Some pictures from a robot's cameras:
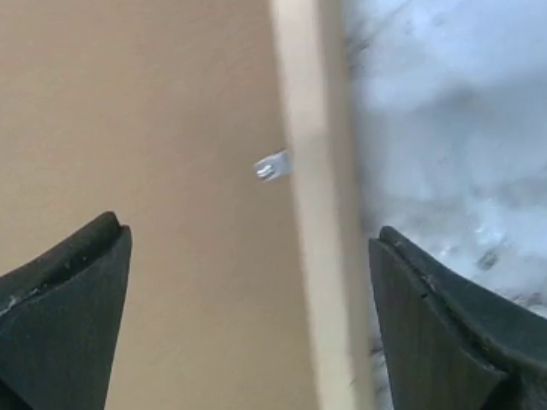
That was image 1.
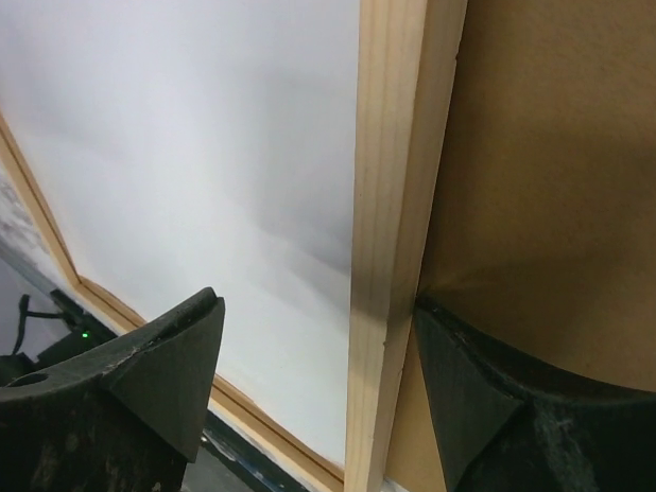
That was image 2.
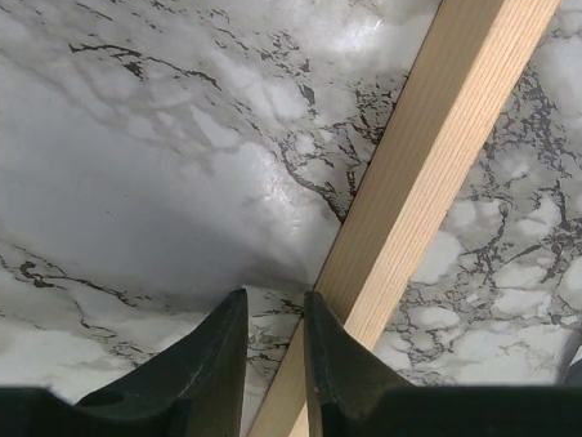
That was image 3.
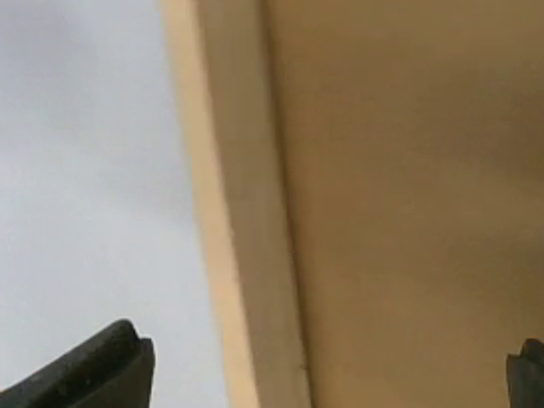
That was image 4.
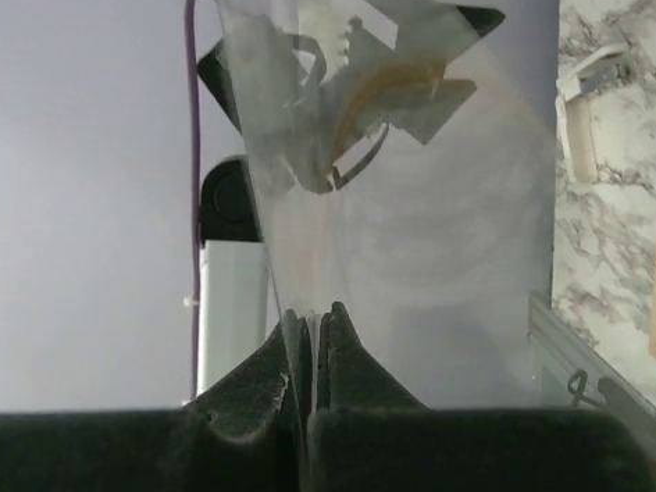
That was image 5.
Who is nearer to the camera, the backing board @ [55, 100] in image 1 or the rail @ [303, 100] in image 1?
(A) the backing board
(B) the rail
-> (B) the rail
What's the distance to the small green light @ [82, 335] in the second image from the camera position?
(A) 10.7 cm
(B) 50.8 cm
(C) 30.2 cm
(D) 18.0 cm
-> (B) 50.8 cm
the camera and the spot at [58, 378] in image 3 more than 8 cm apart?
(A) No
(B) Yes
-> (B) Yes
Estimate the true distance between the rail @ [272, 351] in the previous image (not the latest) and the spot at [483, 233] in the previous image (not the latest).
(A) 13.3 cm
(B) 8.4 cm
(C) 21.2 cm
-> (B) 8.4 cm
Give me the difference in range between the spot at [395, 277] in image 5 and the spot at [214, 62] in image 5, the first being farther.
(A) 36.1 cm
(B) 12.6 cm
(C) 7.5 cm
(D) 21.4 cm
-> (A) 36.1 cm
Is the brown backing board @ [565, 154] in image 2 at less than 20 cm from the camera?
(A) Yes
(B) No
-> (A) Yes
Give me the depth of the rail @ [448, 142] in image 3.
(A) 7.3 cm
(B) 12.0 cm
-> (B) 12.0 cm
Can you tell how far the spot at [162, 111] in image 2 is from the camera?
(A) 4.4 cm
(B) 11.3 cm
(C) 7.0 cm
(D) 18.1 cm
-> (D) 18.1 cm
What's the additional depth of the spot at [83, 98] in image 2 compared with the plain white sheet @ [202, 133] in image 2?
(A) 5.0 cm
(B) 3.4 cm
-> (A) 5.0 cm
